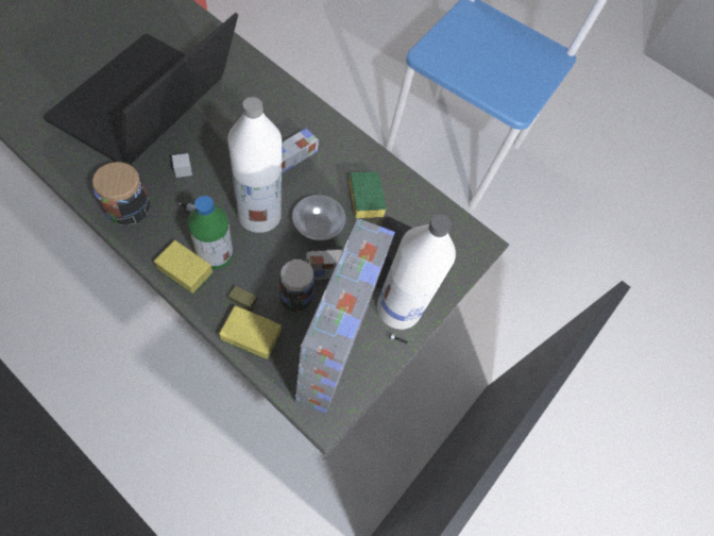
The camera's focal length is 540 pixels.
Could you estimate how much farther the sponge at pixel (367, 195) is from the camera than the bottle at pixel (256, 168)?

21.8 cm.

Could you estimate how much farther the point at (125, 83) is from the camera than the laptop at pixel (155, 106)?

17.7 cm.

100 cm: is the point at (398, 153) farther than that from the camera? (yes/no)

Yes.

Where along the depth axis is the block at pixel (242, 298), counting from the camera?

99.7 cm.

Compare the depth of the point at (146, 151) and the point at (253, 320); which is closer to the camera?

The point at (253, 320).

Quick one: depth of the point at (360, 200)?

111.6 cm.

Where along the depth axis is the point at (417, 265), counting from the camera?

82.1 cm.

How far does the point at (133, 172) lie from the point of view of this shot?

100.2 cm.

